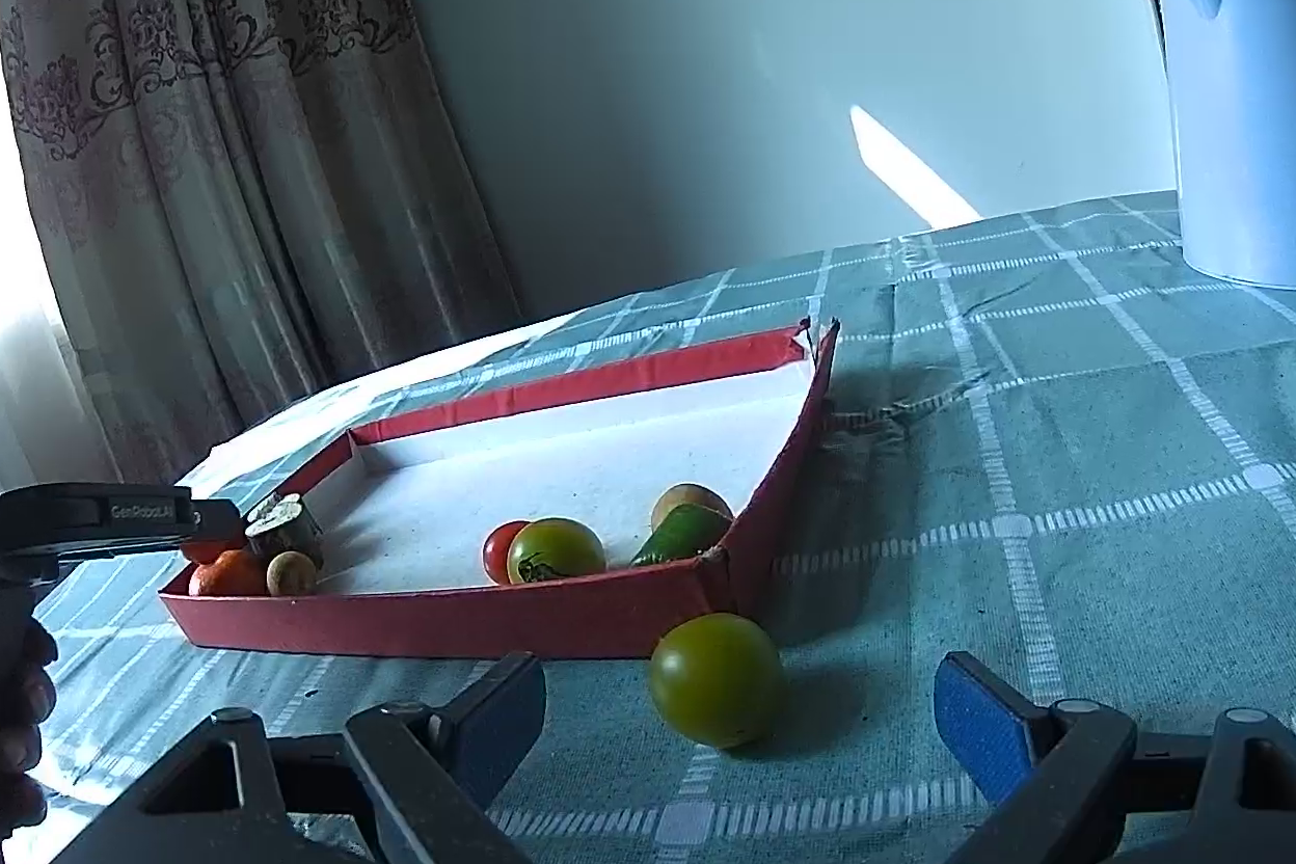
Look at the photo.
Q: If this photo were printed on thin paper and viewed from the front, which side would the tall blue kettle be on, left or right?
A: right
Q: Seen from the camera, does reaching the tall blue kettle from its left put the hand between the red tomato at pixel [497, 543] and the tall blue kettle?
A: yes
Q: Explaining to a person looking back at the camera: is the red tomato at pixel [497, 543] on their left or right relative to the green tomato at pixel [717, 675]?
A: right
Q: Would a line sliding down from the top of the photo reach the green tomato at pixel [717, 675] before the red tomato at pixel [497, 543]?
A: no
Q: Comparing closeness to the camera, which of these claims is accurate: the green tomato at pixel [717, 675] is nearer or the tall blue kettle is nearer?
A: the green tomato is nearer
